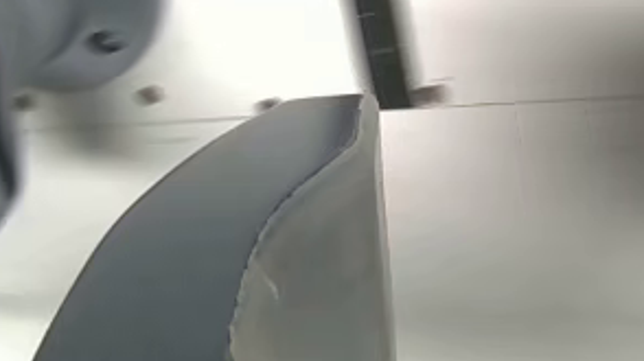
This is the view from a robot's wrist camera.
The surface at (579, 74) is 0 inches above the table.
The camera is 11 inches above the table.
